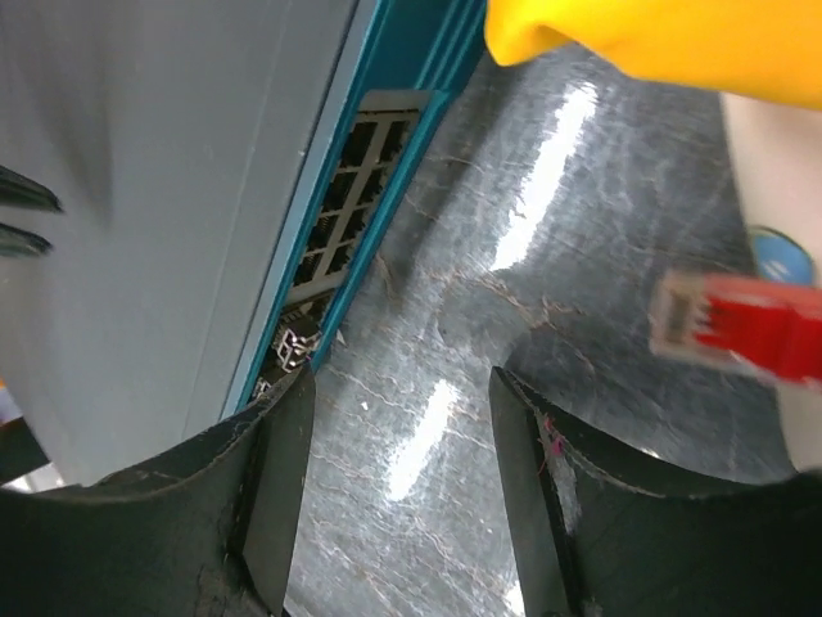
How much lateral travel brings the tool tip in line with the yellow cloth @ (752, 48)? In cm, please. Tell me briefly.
About 4.4 cm to the right.

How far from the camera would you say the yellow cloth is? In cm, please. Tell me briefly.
About 6.2 cm.

